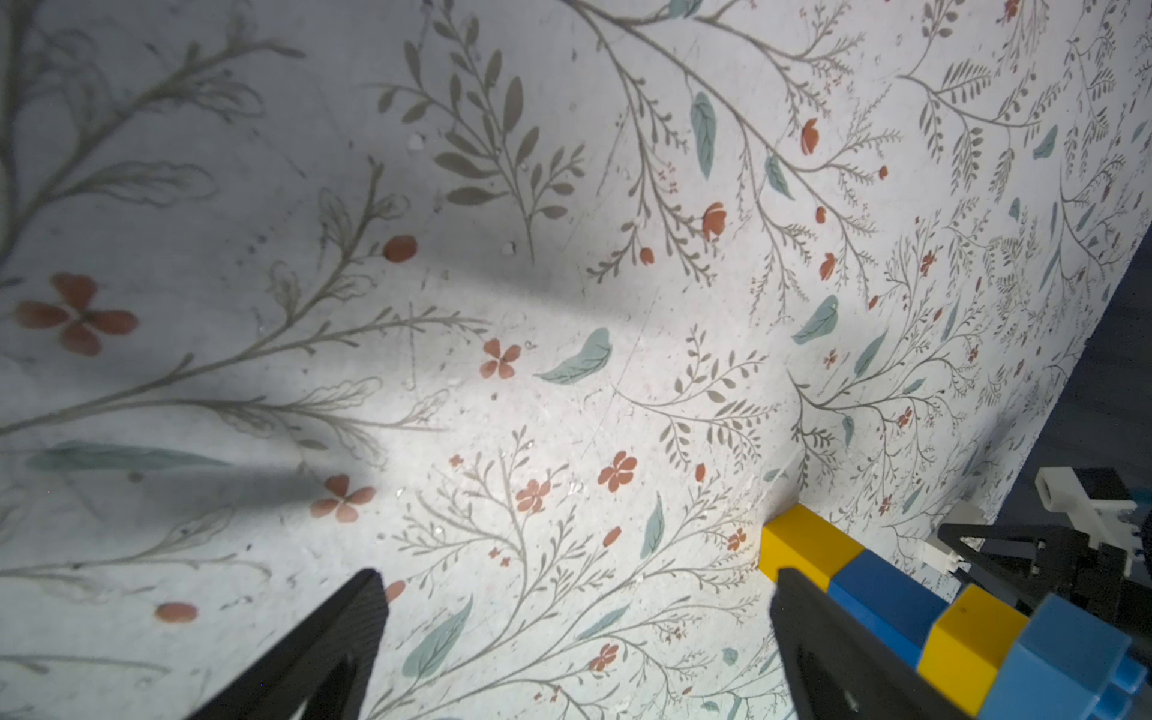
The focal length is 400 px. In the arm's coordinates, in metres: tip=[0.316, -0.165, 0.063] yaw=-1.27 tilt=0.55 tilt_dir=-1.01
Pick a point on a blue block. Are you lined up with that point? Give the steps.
Blue block: pixel (873, 579)
Going straight down, the gripper lands at: (503, 482)
Offset right in the picture ≈ 0.165 m
Offset up in the picture ≈ -0.080 m
Picture right, in the arm's axes = (cos(yaw), sin(yaw)) = (cos(-1.27), sin(-1.27)) = (0.296, -0.955)
Picture up, in the arm's axes = (-sin(yaw), cos(yaw)) = (0.955, 0.296)
Move = offset right × picture right + offset up × picture up = 0.165 × (0.296, -0.955) + (-0.080) × (0.955, 0.296) = (-0.028, -0.181) m
Goal = tip + move = (0.316, -0.165) + (-0.028, -0.181) = (0.288, -0.346) m
Length of the move = √((-0.028)² + (-0.181)²) = 0.183 m
Lined up (within 0.02 m)? 0.183 ≥ 0.02, so no
